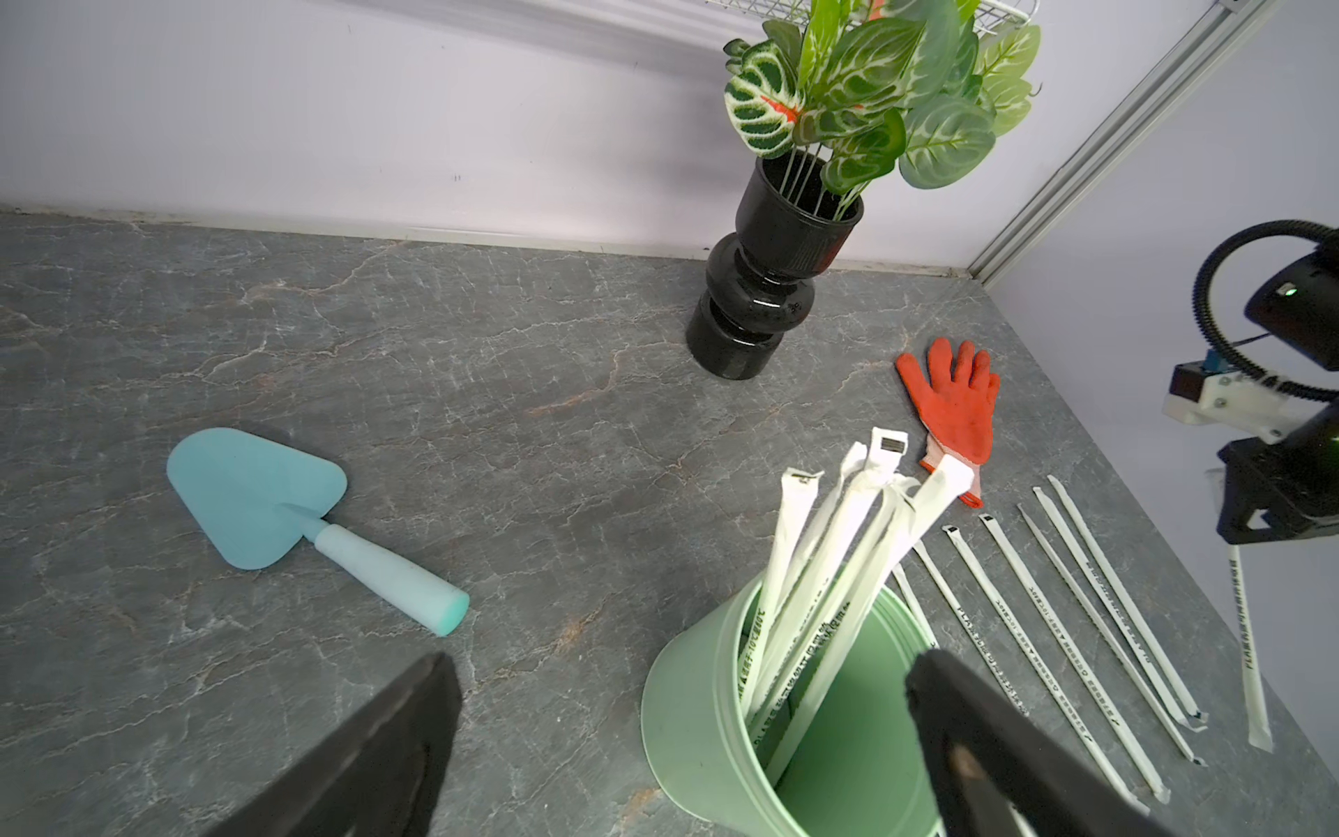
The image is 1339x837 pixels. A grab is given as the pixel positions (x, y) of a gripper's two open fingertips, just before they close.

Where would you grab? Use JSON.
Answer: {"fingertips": [[303, 572], [373, 474]]}

